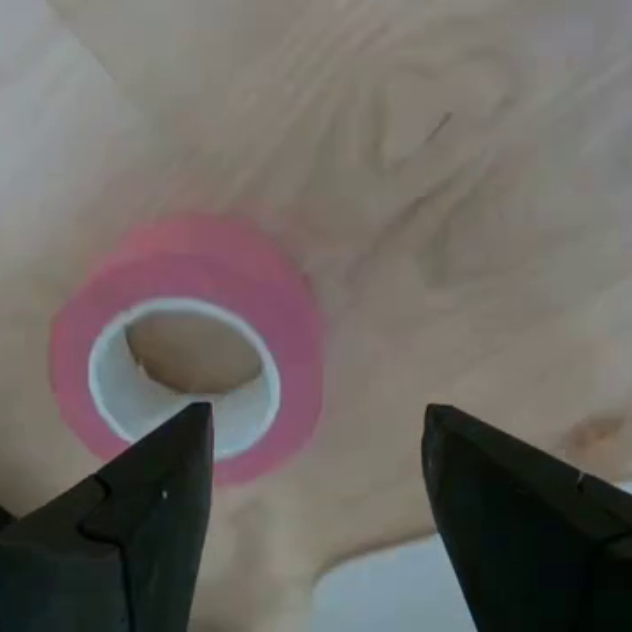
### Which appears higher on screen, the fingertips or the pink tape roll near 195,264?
The pink tape roll near 195,264

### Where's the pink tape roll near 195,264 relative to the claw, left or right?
Left

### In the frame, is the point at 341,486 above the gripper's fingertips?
No

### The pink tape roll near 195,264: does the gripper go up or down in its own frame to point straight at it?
Up

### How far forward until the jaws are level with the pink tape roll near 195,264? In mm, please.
18 mm

